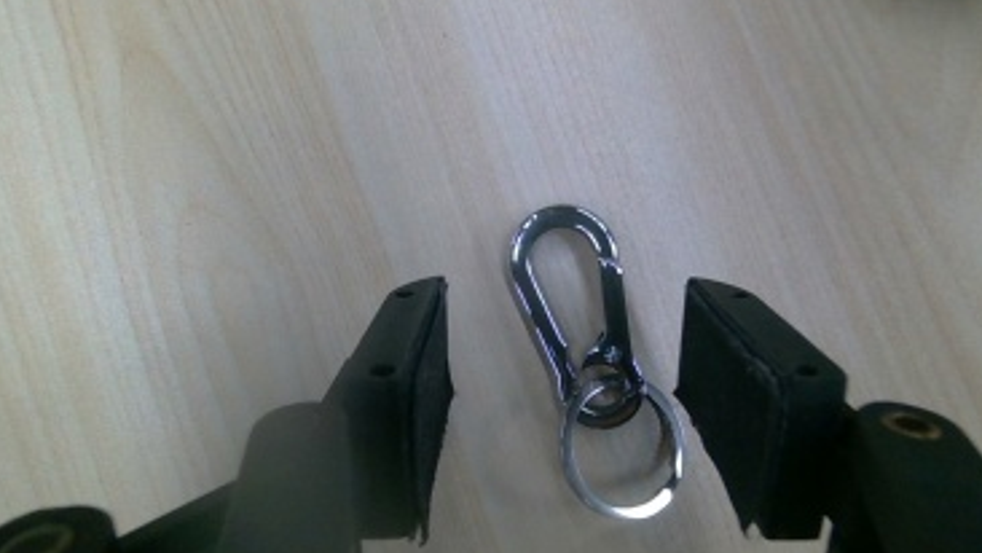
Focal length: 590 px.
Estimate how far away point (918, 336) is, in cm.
13.5
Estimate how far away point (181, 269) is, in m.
0.127
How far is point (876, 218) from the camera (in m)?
0.134
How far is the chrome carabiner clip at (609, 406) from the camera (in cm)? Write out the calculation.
True size: about 7.2 cm
Endpoints: (554, 208), (640, 516)
Apparent size = sqrt((640 - 554)^2 + (516 - 208)^2) = 320 px
Distance = focal length * true size / apparent size = 590 * 7.2 / 320 = 13.3 cm
